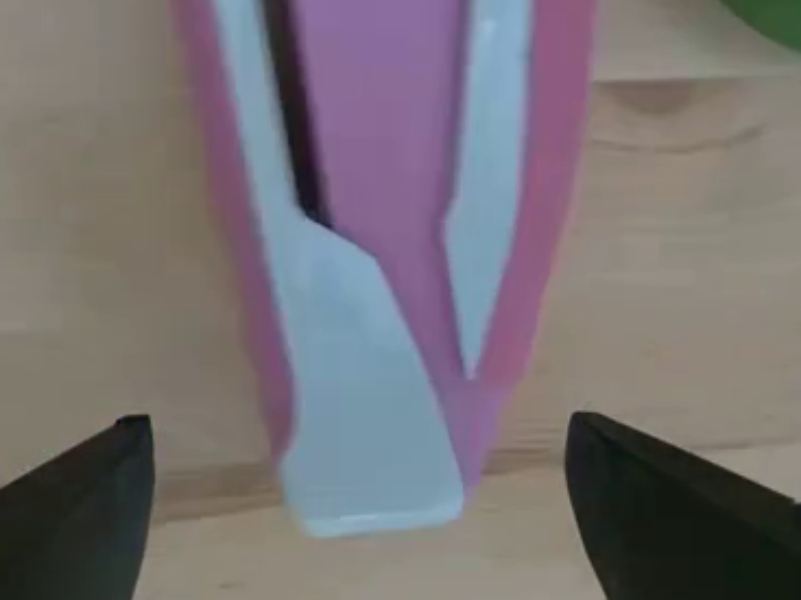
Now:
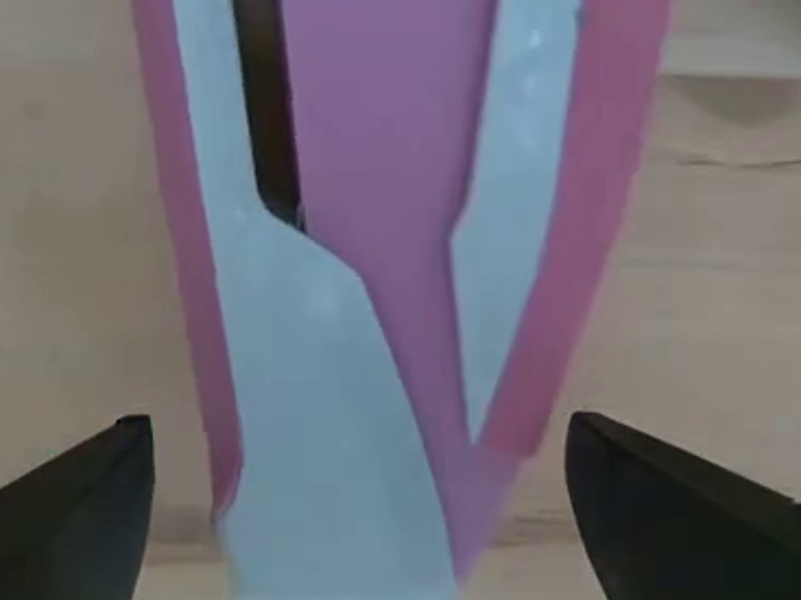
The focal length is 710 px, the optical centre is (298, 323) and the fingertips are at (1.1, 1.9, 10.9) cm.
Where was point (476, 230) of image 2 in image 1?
[463, 217]
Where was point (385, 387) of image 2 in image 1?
[400, 345]
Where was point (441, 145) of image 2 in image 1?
[432, 154]
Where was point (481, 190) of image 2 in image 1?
[465, 186]
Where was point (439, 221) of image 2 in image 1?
[432, 212]
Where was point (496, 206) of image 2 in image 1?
[477, 197]
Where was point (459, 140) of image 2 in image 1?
[445, 150]
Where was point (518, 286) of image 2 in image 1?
[497, 260]
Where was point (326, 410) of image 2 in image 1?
[357, 366]
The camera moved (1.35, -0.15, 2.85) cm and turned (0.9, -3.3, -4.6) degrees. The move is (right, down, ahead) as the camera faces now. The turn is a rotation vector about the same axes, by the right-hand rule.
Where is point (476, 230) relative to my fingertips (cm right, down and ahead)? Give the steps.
Same point in image 1: (463, 217)
Lens distortion: small
Without the rotation = (463, 217) rotated by (-0.9, 3.3, 4.6) degrees = (514, 242)
Parallax in x = 514 - 476 = 38 px
Pixels from centre = 514 - 298 = 216 px
Depth = (focal length * move right - pixels from centre * move ahead) / parallax = (710 * 1.35 - 216 * 2.85) / 38 = (958.5 - 615.6) / 38 = 342.9 / 38 = 9.0 cm
Right of the camera = (x - centre x) * depth / focal length = (476 - 298) * 9.0 / 710 = 2.3 cm
Down from the camera = (y - centre y) * depth / focal length = (230 - 323) * 9.0 / 710 = -1.2 cm
Offset = (right, down, depth) - fingertips = (2.3, -1.2, 9.0) - (1.1, 1.9, 10.9) = (1.2, -3.1, -1.9) cm
Between the fingers? no
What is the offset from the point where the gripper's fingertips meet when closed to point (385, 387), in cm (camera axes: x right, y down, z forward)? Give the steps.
Same point in image 1: (400, 345)
Lens distortion: small
Without the rotation = (400, 345) rotated by (-0.9, 3.3, 4.6) degrees = (440, 366)
Parallax in x = 440 - 385 = 55 px
Pixels from centre = 440 - 298 = 142 px
Depth = (focal length * move right - pixels from centre * move ahead) / parallax = (710 * 1.35 - 142 * 2.85) / 55 = (958.5 - 404.7) / 55 = 553.8 / 55 = 10.1 cm
Right of the camera = (x - centre x) * depth / focal length = (385 - 298) * 10.1 / 710 = 1.2 cm
Down from the camera = (y - centre y) * depth / focal length = (387 - 323) * 10.1 / 710 = 0.9 cm
Offset = (right, down, depth) - fingertips = (1.2, 0.9, 10.1) - (1.1, 1.9, 10.9) = (0.1, -1.0, -0.8) cm
Between the fingers? maybe
